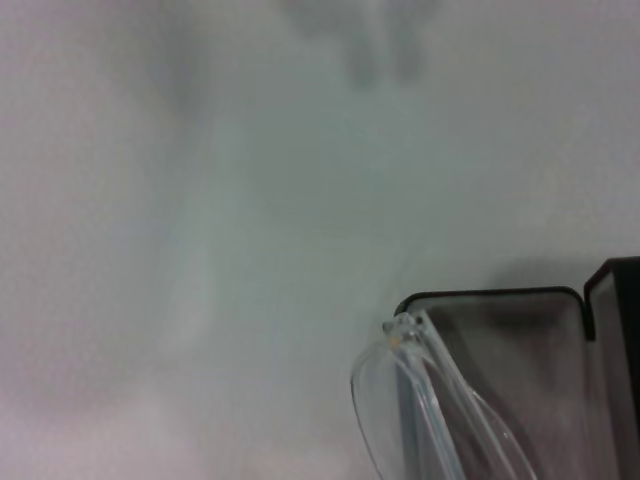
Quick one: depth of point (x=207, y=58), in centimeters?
25.9 cm
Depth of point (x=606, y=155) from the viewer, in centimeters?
26.1 cm
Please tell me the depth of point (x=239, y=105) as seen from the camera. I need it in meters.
0.256 m
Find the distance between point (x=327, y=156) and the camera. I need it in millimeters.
254 mm
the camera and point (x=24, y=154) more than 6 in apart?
yes
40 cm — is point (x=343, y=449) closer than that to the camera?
yes
